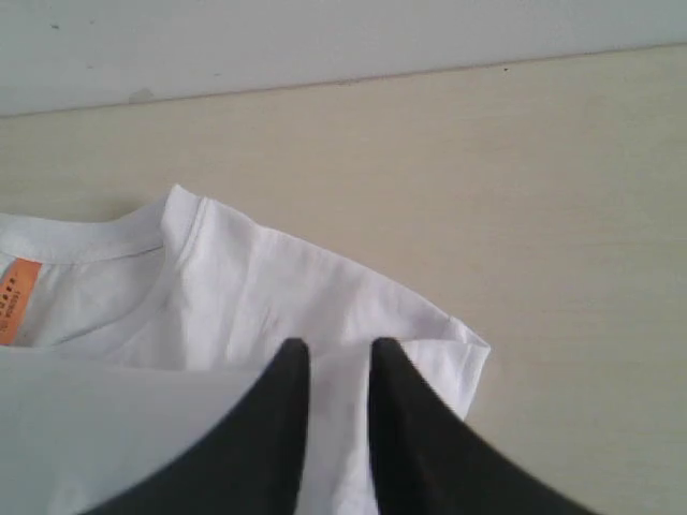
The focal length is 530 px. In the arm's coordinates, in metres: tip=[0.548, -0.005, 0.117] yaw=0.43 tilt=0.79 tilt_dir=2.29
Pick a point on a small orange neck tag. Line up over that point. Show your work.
Small orange neck tag: at (17, 283)
Where the gripper would land: (412, 414)
Error right in the image: about -0.216 m
Error up in the image: about 0.071 m
Image right, in the arm's axes = (cos(yaw), sin(yaw)) = (cos(0.43), sin(0.43)) = (0.909, 0.417)
Image up, in the arm's axes = (-sin(yaw), cos(yaw)) = (-0.417, 0.909)
Move = error right * image right + error up * image up = -0.216 * (0.909, 0.417) + 0.071 * (-0.417, 0.909) = (-0.226, -0.026) m
Goal = tip + move = (0.548, -0.005) + (-0.226, -0.026) = (0.322, -0.031) m
Distance to move = sqrt((-0.226)^2 + (-0.026)^2) = 0.227 m
Lined up before the move (within 0.02 m)? 0.227 >= 0.02, so no
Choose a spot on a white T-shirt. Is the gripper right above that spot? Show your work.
White T-shirt: at (161, 294)
Where the gripper would land: (412, 414)
Error right in the image: about -0.123 m
Error up in the image: about 0.059 m
Image right, in the arm's axes = (cos(yaw), sin(yaw)) = (cos(0.43), sin(0.43)) = (0.909, 0.417)
Image up, in the arm's axes = (-sin(yaw), cos(yaw)) = (-0.417, 0.909)
Move = error right * image right + error up * image up = -0.123 * (0.909, 0.417) + 0.059 * (-0.417, 0.909) = (-0.136, 0.002) m
Goal = tip + move = (0.548, -0.005) + (-0.136, 0.002) = (0.412, -0.003) m
Distance to move = sqrt((-0.136)^2 + 0.002^2) = 0.136 m
Lined up (within 0.02 m)? 0.136 >= 0.02, so no
